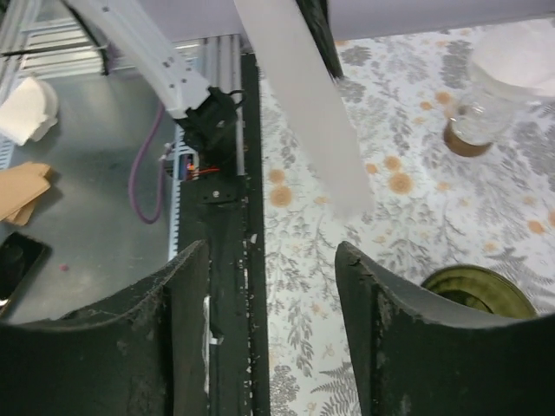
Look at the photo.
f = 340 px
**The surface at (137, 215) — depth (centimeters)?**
59.0 cm.

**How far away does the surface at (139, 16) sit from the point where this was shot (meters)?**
0.407 m.

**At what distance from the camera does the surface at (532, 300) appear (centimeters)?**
47.8 cm.

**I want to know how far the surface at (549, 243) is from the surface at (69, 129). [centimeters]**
87.7 cm.

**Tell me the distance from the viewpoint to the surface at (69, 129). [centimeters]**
68.5 cm.

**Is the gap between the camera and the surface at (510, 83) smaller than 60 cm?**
Yep.

